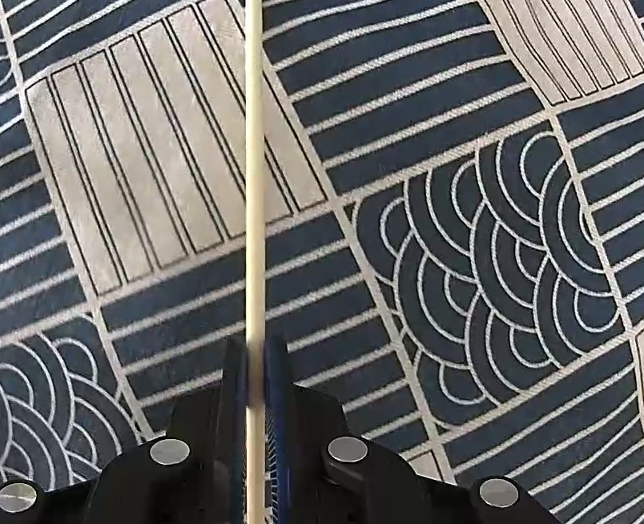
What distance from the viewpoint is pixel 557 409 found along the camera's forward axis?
131mm

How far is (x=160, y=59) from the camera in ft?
0.425

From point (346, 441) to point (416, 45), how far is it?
0.111 meters

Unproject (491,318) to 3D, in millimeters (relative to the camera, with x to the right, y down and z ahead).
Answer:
(47, 16, 132)

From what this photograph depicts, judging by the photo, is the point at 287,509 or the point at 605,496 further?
the point at 605,496

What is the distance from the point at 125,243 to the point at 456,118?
0.099 meters

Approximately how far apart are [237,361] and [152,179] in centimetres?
5.5

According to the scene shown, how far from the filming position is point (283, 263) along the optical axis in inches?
5.05

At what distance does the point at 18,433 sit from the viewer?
0.119 m

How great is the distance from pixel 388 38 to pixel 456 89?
0.083 feet

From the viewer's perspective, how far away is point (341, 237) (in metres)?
0.130

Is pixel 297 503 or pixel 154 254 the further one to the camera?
pixel 154 254

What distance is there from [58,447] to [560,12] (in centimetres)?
21.2

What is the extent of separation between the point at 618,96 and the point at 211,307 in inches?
5.86

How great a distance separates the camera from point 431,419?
5.06 inches

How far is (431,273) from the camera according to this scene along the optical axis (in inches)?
5.16

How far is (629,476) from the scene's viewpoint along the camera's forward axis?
0.434ft

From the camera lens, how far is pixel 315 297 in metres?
0.128

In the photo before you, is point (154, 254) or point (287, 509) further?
point (154, 254)

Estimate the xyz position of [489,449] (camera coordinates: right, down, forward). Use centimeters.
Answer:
(4.9, 5.3, 12.9)

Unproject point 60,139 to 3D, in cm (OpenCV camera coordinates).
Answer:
(-7.5, -3.5, 12.6)
